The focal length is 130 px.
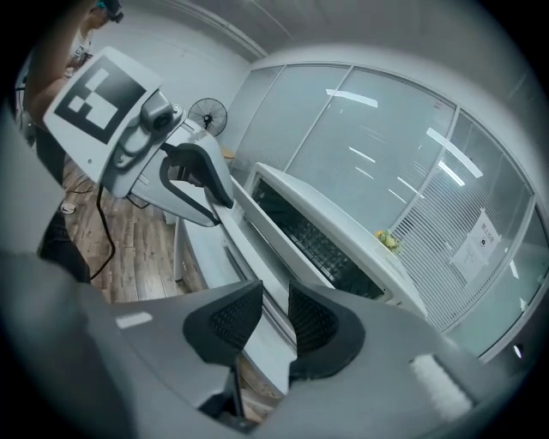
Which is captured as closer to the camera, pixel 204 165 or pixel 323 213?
pixel 204 165

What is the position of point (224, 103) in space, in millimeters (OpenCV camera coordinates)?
(-1098, -2395, 2087)

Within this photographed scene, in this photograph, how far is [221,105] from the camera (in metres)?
1.927

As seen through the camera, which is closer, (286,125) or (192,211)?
(192,211)

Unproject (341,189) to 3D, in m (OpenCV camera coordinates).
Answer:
(0.540, -0.234, 0.998)

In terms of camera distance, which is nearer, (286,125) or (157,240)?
(157,240)

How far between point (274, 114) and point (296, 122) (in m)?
0.418

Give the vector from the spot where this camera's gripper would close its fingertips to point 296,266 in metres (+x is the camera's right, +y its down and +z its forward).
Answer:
(0.028, 0.000, 0.029)

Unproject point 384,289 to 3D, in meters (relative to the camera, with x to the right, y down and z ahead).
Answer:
(0.155, 0.104, 0.140)

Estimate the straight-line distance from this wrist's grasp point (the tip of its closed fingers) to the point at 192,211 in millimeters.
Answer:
103

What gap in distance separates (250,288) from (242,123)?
8.107 feet

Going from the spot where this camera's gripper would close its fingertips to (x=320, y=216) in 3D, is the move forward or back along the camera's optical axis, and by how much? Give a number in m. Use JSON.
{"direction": "forward", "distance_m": 0.089}

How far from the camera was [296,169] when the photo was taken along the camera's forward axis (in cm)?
126.7

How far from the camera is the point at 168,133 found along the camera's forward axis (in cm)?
9.2

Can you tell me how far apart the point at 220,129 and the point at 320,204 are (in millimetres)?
2912

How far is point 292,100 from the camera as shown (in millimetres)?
1264

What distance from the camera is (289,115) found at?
4.245 feet

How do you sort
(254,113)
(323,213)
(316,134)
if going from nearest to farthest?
(323,213) → (316,134) → (254,113)

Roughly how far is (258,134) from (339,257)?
1832 mm

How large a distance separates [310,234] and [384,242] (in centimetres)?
53.6

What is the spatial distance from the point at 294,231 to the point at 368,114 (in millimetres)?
1213

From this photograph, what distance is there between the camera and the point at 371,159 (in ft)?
2.723

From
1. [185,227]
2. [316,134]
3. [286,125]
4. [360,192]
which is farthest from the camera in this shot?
[286,125]

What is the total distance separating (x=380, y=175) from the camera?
0.800 metres

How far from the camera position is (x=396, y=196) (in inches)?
28.83

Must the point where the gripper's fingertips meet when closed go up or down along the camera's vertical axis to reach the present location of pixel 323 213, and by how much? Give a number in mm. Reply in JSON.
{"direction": "up", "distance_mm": 60}

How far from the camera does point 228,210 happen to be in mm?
157
